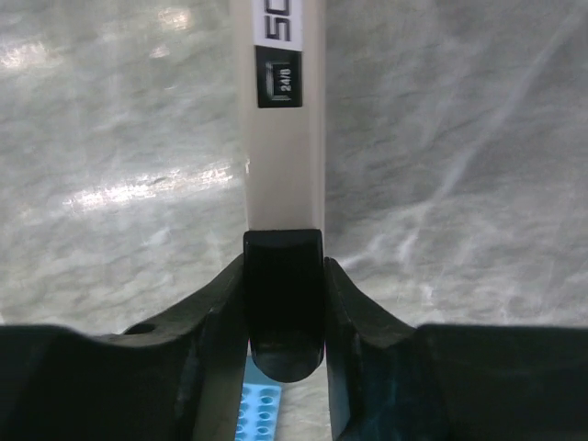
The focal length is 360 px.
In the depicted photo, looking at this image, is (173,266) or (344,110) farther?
(173,266)

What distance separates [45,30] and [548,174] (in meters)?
0.211

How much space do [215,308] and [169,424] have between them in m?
0.030

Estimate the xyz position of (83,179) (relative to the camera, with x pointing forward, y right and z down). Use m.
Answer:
(0.160, -0.097, -0.017)

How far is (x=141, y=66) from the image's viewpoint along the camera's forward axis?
5.35 inches

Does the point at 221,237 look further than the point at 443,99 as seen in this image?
Yes

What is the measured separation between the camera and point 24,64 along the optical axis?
0.135 meters

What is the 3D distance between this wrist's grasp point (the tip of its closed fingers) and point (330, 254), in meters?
0.039

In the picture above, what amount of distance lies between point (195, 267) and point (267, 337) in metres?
0.075

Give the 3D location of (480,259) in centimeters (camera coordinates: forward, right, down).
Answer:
(18.5, 9.2, 2.1)

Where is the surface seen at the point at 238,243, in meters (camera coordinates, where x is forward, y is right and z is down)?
(0.178, -0.031, 0.012)

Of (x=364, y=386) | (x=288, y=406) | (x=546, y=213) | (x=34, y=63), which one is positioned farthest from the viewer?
(x=288, y=406)

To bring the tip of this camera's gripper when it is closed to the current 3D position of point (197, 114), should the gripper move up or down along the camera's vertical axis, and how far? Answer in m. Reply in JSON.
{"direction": "up", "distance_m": 0.060}

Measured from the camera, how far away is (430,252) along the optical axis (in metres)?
0.182

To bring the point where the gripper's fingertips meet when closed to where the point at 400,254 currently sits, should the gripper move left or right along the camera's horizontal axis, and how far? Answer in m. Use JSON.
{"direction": "right", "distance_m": 0.056}

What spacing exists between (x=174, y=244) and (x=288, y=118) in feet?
0.332

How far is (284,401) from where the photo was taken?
0.806ft

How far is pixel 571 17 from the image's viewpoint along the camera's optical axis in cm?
12.9

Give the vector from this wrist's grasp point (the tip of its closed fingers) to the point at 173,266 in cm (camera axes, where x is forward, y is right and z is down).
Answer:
(3.6, -6.0, 0.7)

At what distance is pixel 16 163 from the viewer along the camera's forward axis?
0.510ft

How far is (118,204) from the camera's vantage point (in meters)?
0.167

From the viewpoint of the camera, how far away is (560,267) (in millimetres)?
189

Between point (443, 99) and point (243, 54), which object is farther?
point (443, 99)

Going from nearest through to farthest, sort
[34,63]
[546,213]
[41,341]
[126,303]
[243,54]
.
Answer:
1. [41,341]
2. [243,54]
3. [34,63]
4. [546,213]
5. [126,303]

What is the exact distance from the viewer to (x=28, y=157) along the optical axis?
15.4 cm

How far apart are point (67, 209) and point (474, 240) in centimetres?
19.7

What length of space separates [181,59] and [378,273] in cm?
13.4
